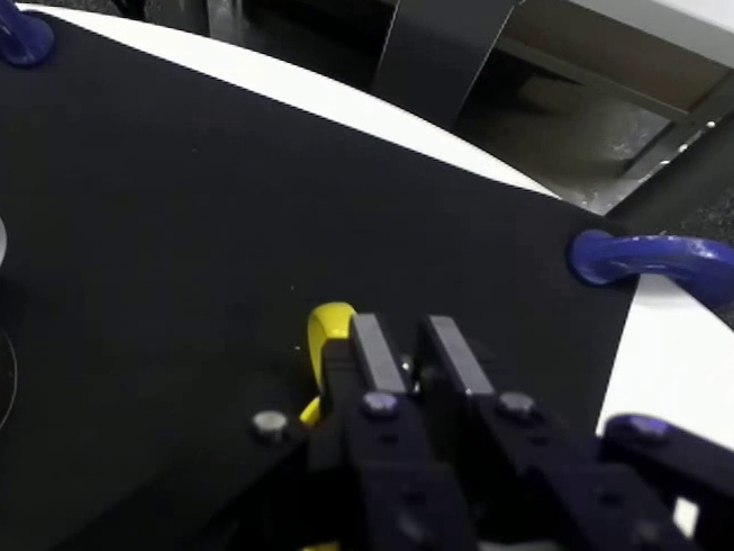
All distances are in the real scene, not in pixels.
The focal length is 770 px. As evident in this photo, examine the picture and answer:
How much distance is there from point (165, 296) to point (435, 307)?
0.448 feet

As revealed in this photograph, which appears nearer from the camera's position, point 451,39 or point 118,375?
point 118,375

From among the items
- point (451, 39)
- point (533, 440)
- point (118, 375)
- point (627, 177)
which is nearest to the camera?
point (533, 440)

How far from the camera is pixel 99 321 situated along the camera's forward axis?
0.370 metres

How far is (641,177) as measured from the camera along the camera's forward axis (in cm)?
91.8

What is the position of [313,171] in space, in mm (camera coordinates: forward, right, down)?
(411, -29, -56)

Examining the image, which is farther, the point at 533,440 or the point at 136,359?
the point at 136,359

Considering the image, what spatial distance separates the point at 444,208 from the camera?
0.416 metres

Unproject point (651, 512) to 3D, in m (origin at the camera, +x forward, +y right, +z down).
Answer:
(0.099, 0.034, 0.028)

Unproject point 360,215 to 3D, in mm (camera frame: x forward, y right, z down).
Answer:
(407, -4, -32)

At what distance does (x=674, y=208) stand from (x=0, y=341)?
492 mm

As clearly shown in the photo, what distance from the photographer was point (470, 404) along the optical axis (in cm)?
13.7

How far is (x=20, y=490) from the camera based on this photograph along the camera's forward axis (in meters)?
0.340

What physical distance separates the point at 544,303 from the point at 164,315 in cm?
19.2

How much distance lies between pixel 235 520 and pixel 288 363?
276 mm

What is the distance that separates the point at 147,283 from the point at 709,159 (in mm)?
392

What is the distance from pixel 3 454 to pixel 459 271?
242 mm

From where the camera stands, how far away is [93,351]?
1.196ft

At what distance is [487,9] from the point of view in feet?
1.881

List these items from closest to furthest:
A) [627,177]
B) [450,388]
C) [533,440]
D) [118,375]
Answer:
[533,440] → [450,388] → [118,375] → [627,177]

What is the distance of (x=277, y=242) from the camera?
1.300 ft

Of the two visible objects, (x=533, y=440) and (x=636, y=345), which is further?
(x=636, y=345)

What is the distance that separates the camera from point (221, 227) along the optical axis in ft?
1.292
